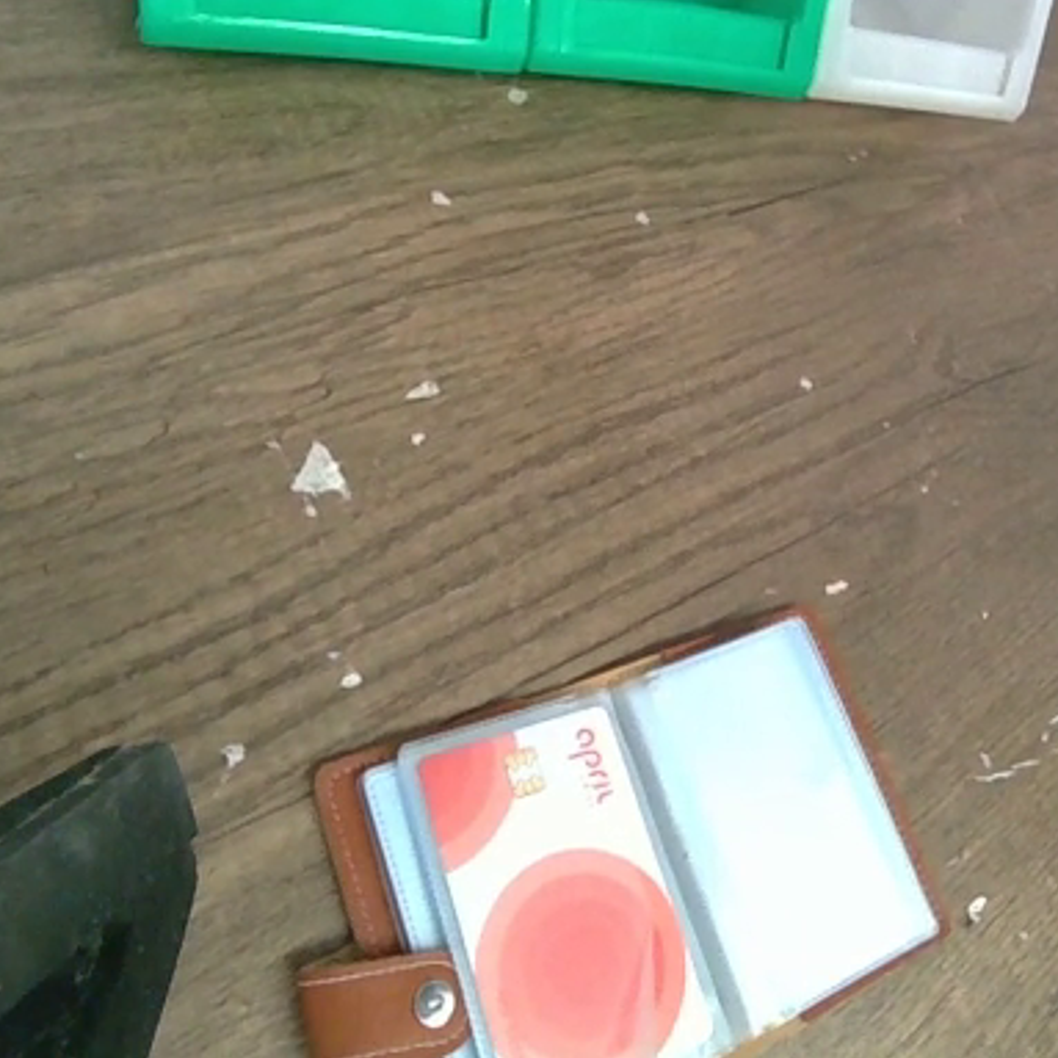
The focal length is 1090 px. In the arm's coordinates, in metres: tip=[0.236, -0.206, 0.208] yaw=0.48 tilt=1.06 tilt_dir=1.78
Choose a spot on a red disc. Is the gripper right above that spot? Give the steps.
Red disc: pixel (551, 912)
Where the gripper would land: (344, 976)
Gap right in the picture ~ 0.046 m
Gap up in the picture ~ 0.015 m
Picture right, in the arm's axes = (cos(yaw), sin(yaw)) = (cos(0.48), sin(0.48)) = (0.887, 0.462)
Picture up, in the arm's axes = (-sin(yaw), cos(yaw)) = (-0.462, 0.887)
Move = gap right * picture right + gap up * picture up = 0.046 * (0.887, 0.462) + 0.015 * (-0.462, 0.887) = (0.034, 0.035) m
Target = tip + move = (0.236, -0.206) + (0.034, 0.035) = (0.270, -0.171) m
Length of the move = sqrt(0.034**2 + 0.035**2) = 0.049 m
Lined up (within 0.02 m)? 0.049 >= 0.02, so no
